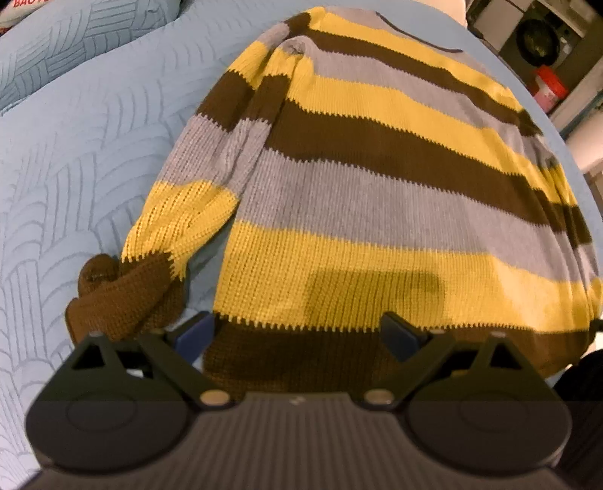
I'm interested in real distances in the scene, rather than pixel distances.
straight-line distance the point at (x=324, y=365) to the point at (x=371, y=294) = 5.9 centimeters
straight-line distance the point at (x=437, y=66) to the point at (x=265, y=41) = 27.8 centimeters
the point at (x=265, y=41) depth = 25.9 centimeters
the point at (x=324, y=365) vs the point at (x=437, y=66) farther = the point at (x=437, y=66)
